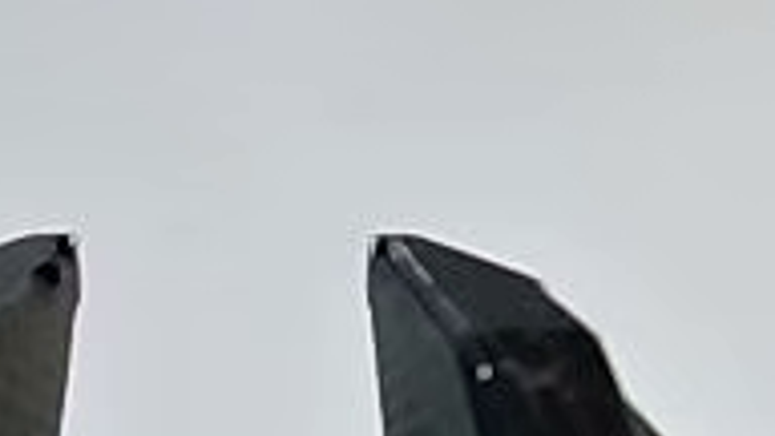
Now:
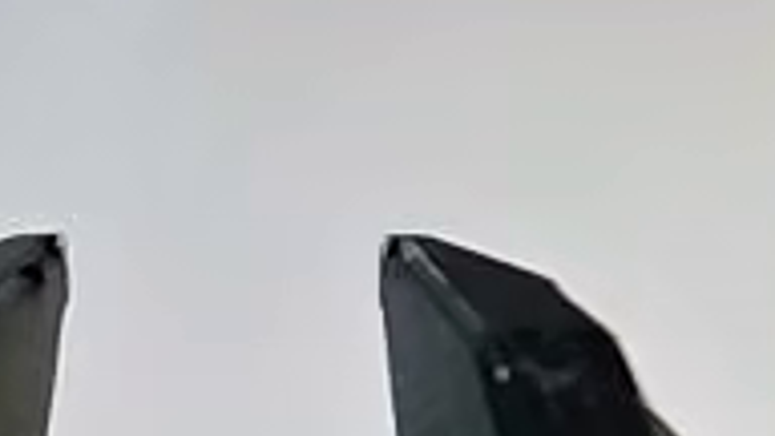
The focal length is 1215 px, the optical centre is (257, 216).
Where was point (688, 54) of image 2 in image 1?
out of view
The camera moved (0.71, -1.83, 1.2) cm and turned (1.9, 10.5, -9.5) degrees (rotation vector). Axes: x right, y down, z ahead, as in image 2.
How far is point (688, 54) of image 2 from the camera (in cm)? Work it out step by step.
In image 1: out of view, so can't triangulate
Depth by eye: about 39.5 cm
